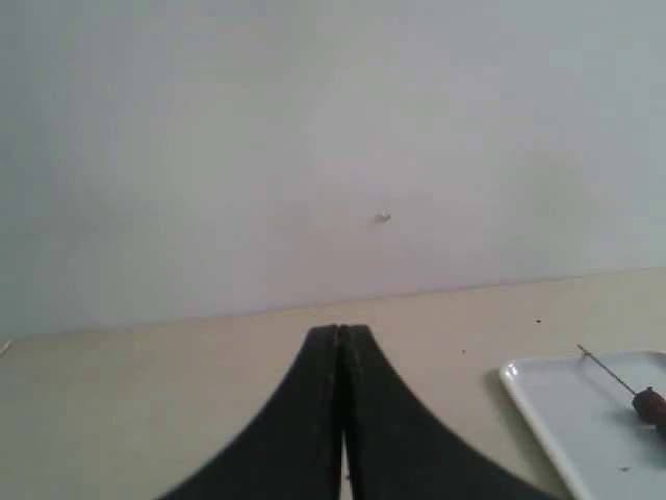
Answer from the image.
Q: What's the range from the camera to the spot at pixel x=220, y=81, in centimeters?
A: Around 59.1 centimeters.
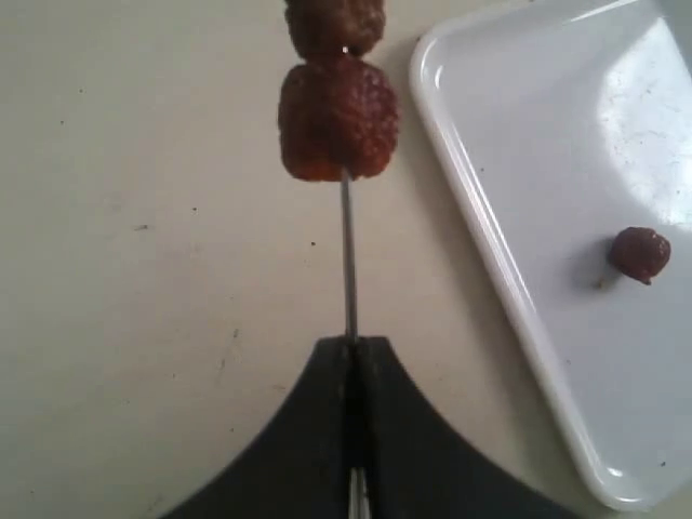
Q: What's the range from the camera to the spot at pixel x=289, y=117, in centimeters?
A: Around 10.9 centimeters.
